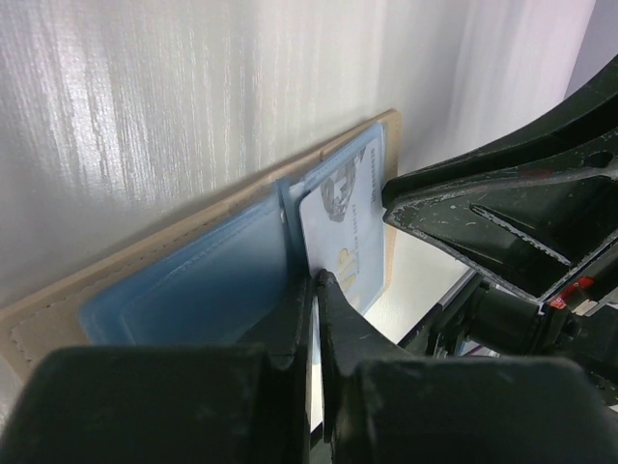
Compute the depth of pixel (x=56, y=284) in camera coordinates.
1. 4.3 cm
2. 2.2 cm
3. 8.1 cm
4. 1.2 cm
3. 8.1 cm
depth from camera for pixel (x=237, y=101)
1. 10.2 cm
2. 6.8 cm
1. 10.2 cm
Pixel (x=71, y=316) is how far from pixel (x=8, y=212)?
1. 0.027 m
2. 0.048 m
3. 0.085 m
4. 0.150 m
1. 0.027 m
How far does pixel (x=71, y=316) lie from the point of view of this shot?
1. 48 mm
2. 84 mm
2. 84 mm
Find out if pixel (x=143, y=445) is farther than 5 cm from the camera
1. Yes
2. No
2. No
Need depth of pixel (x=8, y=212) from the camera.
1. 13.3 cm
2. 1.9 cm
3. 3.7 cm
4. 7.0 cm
4. 7.0 cm
